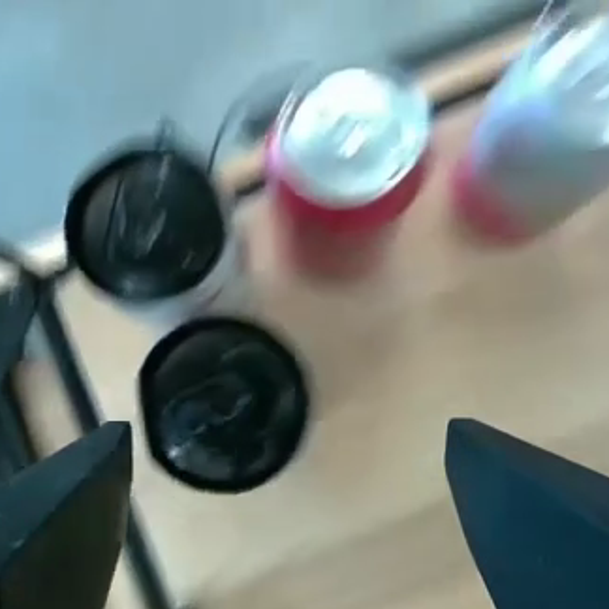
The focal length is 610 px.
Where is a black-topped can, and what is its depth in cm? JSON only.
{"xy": [153, 245], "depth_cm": 19.1}
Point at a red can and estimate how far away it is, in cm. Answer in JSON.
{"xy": [350, 138], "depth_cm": 22.1}
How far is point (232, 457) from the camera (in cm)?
16.2
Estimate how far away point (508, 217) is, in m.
0.29
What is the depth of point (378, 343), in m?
0.33
